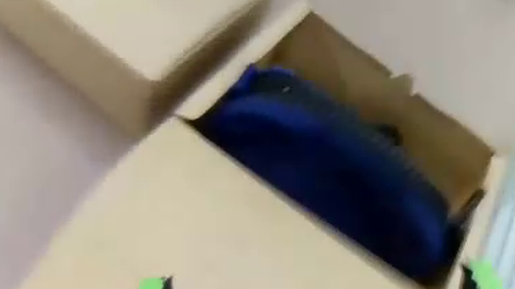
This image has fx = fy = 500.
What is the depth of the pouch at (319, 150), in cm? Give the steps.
Real size ≈ 21.4 cm
Endpoints: (229, 91), (458, 242)
Apparent size = sqrt((458 - 229)^2 + (242 - 91)^2) = 274 px
Distance = focal length * real size / apparent size = 500 * 21.4 / 274 = 39.1 cm
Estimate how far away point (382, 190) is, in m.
0.354
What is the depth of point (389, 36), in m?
0.589
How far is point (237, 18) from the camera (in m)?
0.400
